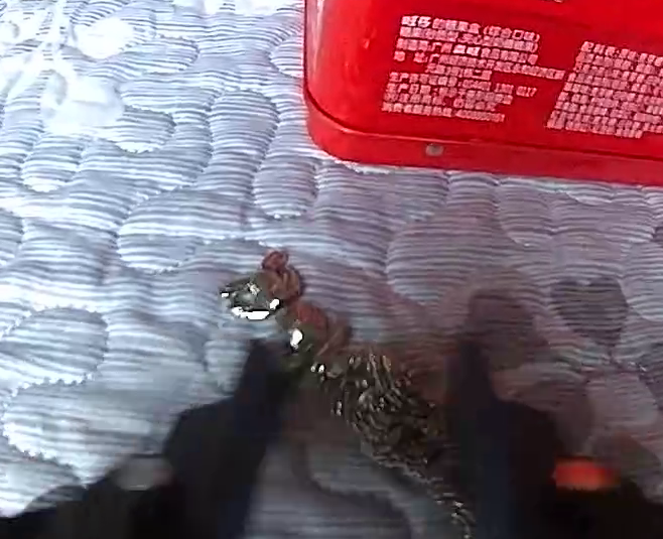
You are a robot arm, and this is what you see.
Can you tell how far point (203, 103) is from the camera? ~17.2 centimetres
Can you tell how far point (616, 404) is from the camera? ~13.3 centimetres
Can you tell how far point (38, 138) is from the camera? ~15.9 centimetres
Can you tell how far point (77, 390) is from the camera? ~12.1 centimetres
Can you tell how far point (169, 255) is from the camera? ~14.3 centimetres
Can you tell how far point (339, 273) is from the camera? ~14.6 centimetres
